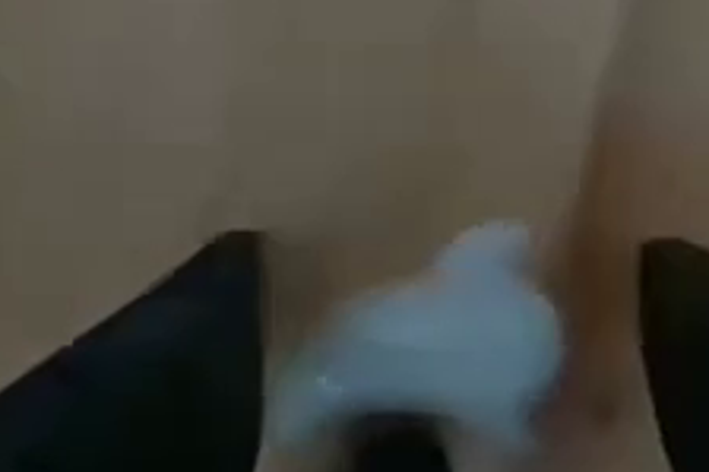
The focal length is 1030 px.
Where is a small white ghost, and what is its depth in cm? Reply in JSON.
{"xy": [444, 346], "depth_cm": 11.2}
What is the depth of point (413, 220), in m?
0.112
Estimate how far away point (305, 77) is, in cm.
11.1
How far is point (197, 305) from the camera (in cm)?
8.5
